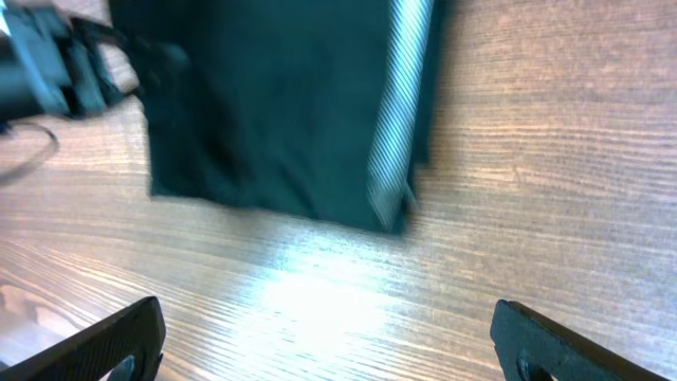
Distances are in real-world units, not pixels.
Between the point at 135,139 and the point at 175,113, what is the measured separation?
81 millimetres

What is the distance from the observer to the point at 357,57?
8.82 inches

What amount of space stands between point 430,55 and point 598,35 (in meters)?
0.082

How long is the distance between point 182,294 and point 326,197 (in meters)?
0.216

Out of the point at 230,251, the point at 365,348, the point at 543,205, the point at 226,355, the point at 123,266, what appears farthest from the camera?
the point at 123,266

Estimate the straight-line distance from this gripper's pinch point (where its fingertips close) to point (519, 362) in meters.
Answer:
0.047

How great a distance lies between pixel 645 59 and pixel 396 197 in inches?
5.67

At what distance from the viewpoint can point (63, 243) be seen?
1.500ft

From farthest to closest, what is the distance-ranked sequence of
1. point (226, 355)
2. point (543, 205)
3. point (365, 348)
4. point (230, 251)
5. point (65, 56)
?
point (226, 355), point (230, 251), point (365, 348), point (65, 56), point (543, 205)

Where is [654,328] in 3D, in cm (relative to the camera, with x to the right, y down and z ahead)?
(17.0, 7.4, 18.1)

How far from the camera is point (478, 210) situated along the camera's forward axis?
21.0cm

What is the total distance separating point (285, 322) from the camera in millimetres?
301

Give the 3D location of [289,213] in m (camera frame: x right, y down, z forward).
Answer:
(-0.037, 0.019, 0.275)

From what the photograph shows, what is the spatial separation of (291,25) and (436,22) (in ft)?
0.329

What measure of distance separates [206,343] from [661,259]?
1.232ft

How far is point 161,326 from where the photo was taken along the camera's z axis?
0.094m

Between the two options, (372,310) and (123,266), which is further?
(123,266)

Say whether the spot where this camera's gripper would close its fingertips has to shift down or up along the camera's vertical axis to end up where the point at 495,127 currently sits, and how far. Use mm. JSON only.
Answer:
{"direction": "up", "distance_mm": 70}

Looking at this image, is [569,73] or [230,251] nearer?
[569,73]

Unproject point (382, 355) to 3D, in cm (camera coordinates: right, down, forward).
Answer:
(3.6, 12.7, 26.2)

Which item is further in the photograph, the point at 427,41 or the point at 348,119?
the point at 348,119

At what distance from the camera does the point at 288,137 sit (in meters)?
0.261

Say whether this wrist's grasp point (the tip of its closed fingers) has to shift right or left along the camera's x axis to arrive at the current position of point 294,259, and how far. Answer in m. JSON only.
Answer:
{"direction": "left", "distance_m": 0.033}

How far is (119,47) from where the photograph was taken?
25.3 centimetres

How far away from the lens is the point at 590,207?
183 mm

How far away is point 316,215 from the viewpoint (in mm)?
262

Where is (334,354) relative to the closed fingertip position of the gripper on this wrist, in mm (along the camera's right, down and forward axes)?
(0, 101, 188)
